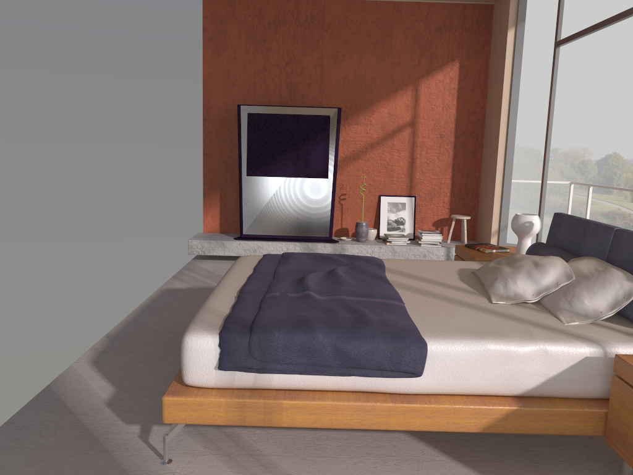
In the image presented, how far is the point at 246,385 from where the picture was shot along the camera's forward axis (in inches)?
93.9

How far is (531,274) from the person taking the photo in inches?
119

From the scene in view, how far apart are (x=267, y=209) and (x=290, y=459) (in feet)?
14.1

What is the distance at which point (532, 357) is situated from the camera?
2.36 m

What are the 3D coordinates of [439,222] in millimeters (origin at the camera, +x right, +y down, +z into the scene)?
(1569, -193, 6975)

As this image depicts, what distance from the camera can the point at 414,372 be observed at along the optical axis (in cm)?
231

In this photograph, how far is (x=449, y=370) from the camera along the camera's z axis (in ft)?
7.76

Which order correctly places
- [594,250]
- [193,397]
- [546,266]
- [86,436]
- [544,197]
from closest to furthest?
[193,397] → [86,436] → [546,266] → [594,250] → [544,197]

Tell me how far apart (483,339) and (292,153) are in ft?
14.4

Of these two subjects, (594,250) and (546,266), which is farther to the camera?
(594,250)

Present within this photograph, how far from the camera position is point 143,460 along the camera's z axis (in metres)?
2.39

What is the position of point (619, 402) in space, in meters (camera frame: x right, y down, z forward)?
(1.22, 0.67, 2.22)

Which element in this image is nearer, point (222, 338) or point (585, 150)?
point (222, 338)

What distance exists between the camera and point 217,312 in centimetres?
266

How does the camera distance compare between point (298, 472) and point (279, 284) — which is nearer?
point (298, 472)

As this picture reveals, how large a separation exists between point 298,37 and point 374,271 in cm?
408

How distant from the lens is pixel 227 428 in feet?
8.78

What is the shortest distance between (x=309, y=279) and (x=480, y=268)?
1.17 meters

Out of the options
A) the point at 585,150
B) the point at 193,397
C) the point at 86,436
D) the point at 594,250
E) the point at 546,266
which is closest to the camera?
the point at 193,397

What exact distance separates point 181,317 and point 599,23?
13.3 ft

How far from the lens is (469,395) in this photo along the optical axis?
2.42 meters

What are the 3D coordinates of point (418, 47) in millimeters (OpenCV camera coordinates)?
(1239, -2303, 6641)

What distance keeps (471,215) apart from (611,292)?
4341 millimetres
